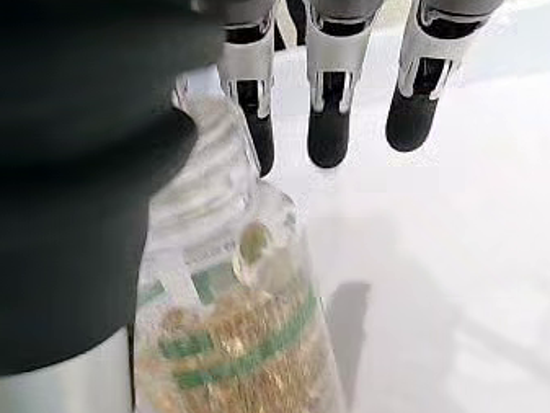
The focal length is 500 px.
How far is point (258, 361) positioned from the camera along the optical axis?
0.384ft

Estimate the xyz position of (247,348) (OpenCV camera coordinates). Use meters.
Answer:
(-0.007, 0.034, 0.115)

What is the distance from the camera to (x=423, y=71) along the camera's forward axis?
13.6 centimetres

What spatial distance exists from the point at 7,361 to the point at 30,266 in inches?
0.45

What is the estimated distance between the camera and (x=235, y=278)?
11.1 centimetres

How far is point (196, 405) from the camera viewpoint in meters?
0.116

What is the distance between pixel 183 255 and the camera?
106 mm

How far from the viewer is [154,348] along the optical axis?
0.110 metres

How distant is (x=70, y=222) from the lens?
0.157ft

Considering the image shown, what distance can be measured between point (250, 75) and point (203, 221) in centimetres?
4.7

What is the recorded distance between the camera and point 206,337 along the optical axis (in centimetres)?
11.1

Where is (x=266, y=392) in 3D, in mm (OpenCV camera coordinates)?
(-2, 46, 120)

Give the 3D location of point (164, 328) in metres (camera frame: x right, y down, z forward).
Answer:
(-0.024, 0.027, 0.109)

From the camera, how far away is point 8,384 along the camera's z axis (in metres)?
0.053

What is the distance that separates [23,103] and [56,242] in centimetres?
1.3
